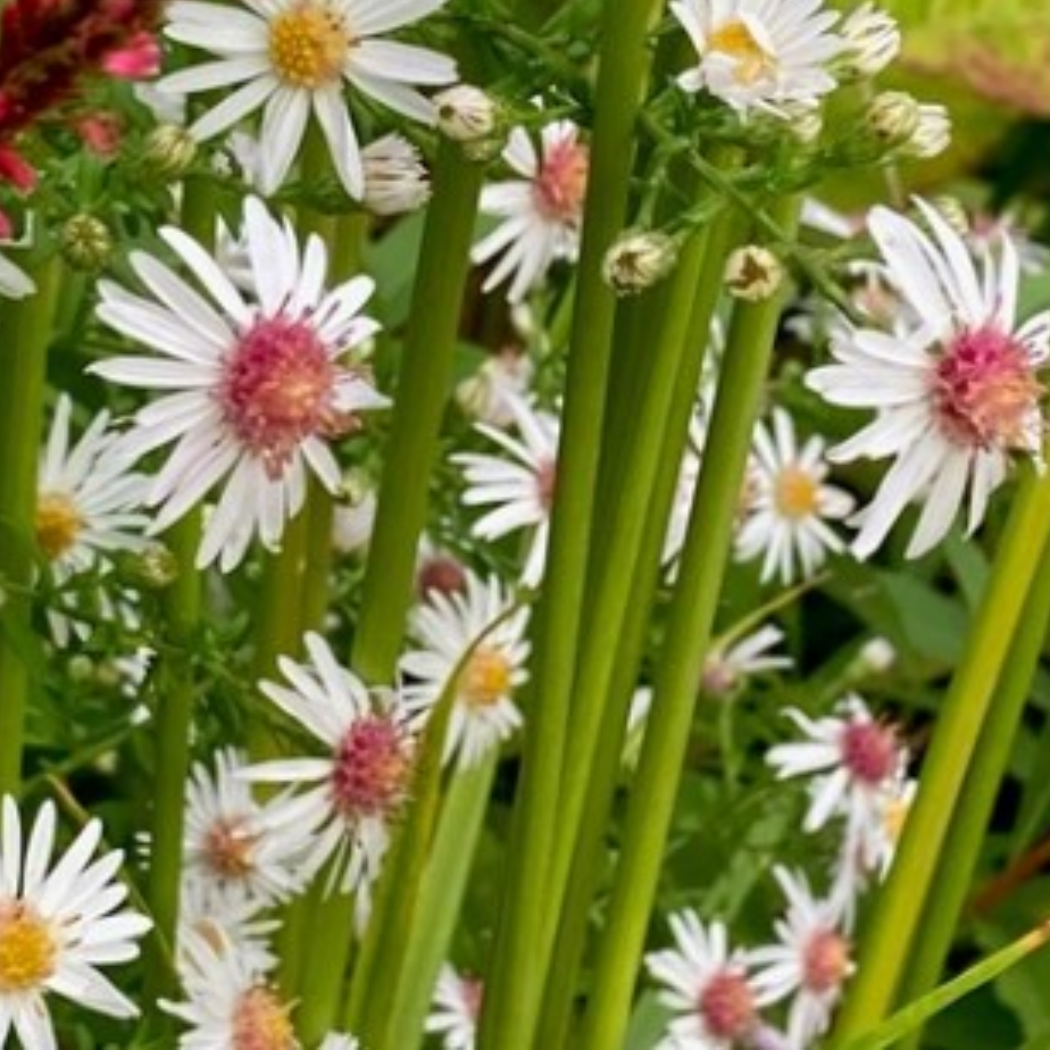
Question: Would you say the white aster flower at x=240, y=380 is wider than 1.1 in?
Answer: no

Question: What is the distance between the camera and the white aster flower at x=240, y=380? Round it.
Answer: approx. 0.23 m

